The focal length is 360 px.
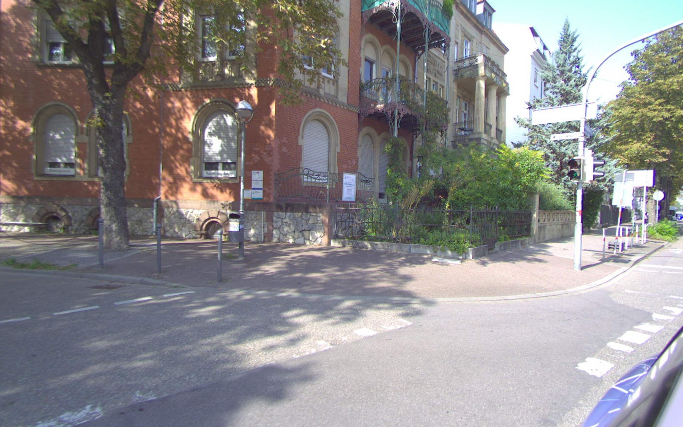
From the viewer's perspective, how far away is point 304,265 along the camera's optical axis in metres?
8.05

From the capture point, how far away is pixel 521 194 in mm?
14427

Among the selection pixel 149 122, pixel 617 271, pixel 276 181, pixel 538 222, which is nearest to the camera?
pixel 617 271

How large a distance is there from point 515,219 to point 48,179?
58.9ft

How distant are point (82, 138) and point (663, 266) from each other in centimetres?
1958

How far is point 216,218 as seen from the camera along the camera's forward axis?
1230cm

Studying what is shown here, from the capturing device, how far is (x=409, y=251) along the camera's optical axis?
34.2 ft

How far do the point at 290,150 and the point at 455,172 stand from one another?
7524mm

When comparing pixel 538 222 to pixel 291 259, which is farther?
pixel 538 222

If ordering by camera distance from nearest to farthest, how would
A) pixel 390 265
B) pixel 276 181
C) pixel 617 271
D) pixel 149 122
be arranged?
pixel 390 265 → pixel 617 271 → pixel 276 181 → pixel 149 122

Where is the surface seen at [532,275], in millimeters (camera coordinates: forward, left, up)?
(8075, -4297, -1339)

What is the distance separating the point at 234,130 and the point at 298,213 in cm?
371

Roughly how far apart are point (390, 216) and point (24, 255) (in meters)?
9.86

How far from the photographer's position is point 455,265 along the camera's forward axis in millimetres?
8866

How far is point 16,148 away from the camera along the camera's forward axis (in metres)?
13.2

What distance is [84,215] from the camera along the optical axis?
13.1 m

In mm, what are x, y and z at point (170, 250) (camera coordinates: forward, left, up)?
(9511, 4580, -948)

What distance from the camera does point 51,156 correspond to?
44.2ft

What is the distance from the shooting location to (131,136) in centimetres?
1299

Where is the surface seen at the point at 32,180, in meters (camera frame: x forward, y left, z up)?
(13.22, 11.58, 1.21)

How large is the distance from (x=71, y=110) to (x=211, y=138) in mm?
5603

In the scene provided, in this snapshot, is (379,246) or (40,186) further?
(40,186)

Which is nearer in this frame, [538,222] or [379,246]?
[379,246]
